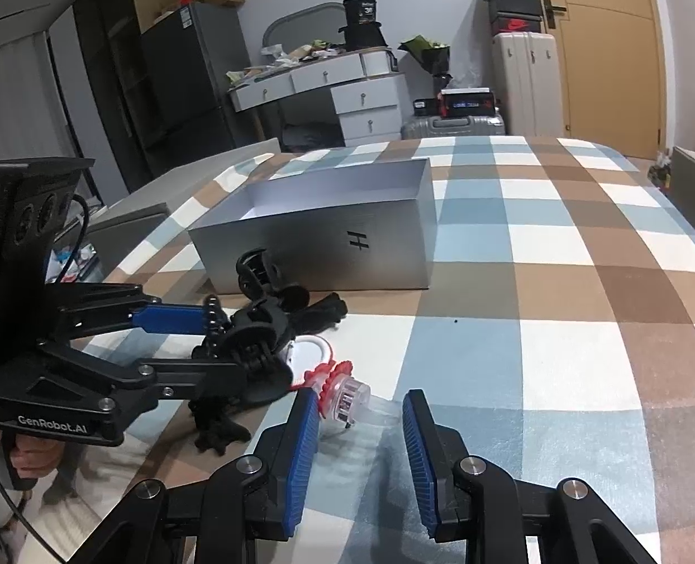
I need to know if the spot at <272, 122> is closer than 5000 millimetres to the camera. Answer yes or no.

Yes

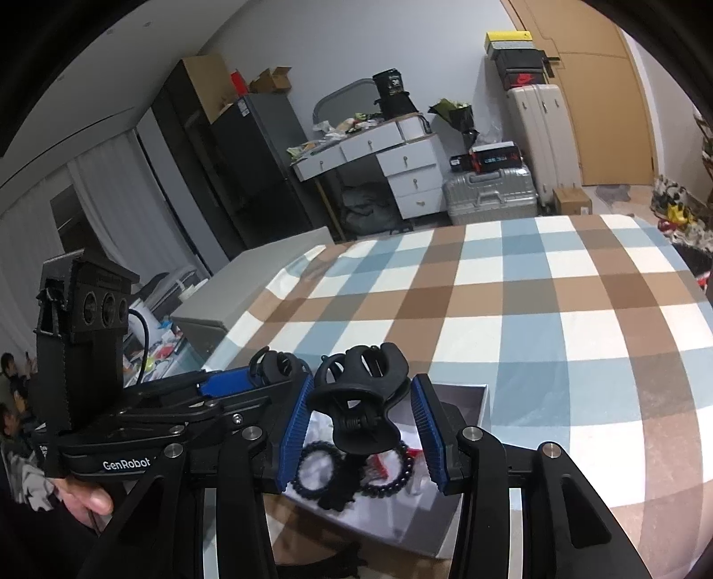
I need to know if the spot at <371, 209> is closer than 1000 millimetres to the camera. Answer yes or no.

No

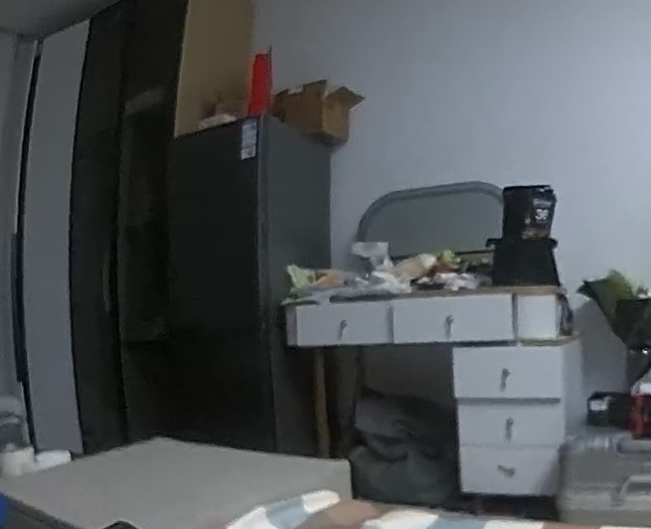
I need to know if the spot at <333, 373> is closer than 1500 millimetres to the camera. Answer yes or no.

No

